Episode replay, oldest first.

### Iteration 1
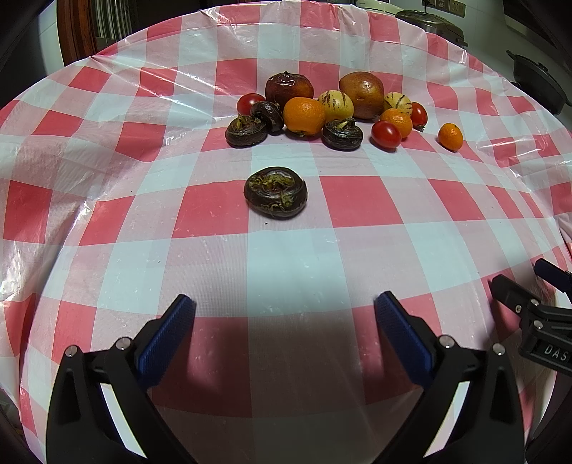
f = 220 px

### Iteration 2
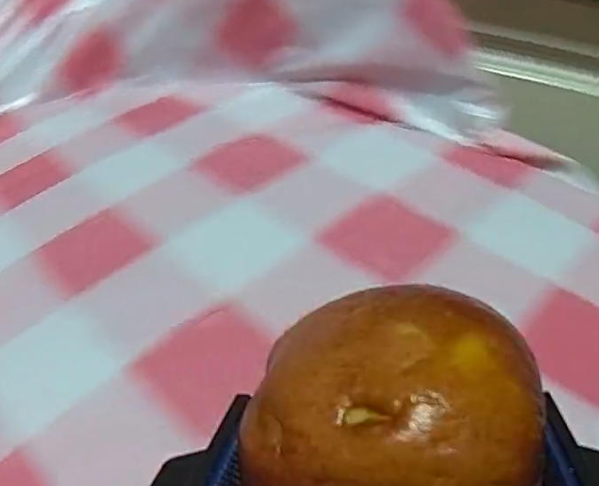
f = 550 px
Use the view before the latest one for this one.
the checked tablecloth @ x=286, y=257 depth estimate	135 mm
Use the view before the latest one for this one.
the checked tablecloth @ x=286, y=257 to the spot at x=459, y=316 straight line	126 mm
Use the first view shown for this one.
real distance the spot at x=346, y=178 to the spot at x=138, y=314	188 mm
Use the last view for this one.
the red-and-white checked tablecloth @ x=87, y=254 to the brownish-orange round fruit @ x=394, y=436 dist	243 mm
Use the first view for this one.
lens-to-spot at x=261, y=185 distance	143 mm
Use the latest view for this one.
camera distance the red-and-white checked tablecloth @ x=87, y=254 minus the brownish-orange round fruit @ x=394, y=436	204 mm
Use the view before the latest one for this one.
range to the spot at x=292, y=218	153 mm
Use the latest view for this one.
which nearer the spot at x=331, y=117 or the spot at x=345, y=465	the spot at x=345, y=465
